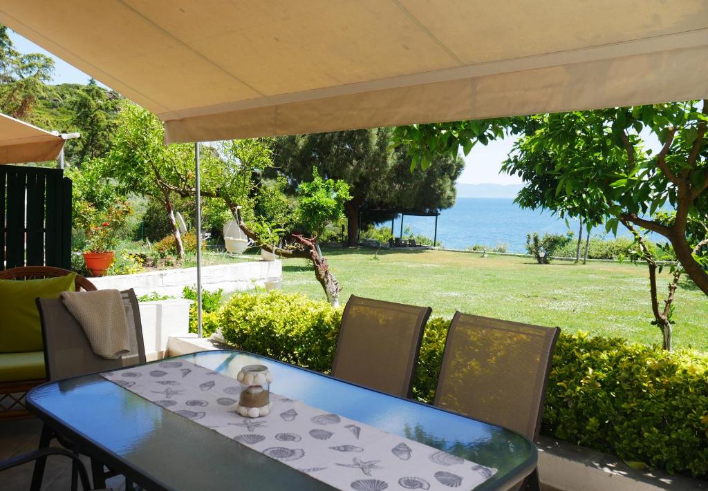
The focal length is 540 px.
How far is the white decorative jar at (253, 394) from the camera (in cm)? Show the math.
Endpoints: (254, 364), (253, 418)
Actual size ≈ 18.4 cm
Size in pixels = sqrt((254 - 253)^2 + (418 - 364)^2) = 54 px
Distance = focal length * actual size / size in pixels = 540 * 18.4 / 54 = 184.0 cm
